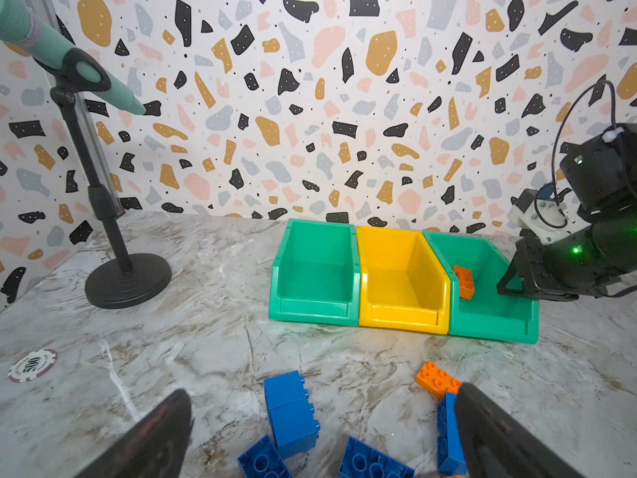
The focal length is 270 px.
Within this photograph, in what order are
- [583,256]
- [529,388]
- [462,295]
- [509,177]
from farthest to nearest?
[509,177] → [462,295] → [529,388] → [583,256]

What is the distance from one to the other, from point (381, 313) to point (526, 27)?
56.1 cm

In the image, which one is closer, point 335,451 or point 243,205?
point 335,451

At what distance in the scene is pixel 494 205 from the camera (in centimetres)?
65.6

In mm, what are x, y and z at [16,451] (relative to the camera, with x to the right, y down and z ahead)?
(-270, 178, 235)

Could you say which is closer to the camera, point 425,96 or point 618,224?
point 618,224

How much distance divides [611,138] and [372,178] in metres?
0.401

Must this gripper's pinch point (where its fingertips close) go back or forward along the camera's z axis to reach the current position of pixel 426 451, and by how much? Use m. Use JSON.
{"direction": "forward", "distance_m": 0.169}

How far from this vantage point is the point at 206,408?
10.96 inches

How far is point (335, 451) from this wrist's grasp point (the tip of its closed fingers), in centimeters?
21.8

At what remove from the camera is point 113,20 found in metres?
0.493

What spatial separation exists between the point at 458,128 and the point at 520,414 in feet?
1.630

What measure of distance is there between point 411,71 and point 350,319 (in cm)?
46.1

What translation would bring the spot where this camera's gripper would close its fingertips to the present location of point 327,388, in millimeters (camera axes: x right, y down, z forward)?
(9, 110, 213)

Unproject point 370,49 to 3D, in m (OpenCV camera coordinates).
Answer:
(0.097, -0.330, 0.510)

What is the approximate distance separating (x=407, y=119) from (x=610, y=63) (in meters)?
0.389

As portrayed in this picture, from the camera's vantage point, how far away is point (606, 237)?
0.263 meters

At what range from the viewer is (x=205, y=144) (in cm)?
58.9

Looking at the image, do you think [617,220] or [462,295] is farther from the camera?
[462,295]

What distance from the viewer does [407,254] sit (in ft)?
1.609

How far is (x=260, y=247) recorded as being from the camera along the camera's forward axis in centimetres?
52.7

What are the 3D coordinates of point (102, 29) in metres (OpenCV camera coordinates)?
(-0.388, -0.352, 0.499)

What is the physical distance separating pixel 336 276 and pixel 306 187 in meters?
0.244

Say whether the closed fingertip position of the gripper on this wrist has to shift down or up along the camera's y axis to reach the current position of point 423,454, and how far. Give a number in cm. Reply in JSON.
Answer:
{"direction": "down", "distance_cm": 14.9}

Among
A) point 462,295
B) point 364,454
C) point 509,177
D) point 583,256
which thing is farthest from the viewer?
point 509,177

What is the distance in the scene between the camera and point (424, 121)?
0.568 meters

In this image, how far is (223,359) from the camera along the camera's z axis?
1.070ft
